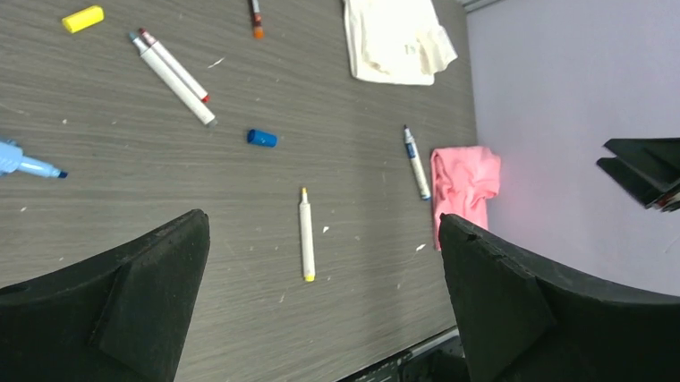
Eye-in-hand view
Moving straight along its axis, the tool tip reaches the level of the yellow cap near (88, 17) after 220 millimetres.
Seen from the wrist camera, the yellow cap near (88, 17) is offset from the fingertips by 198 millimetres to the left.
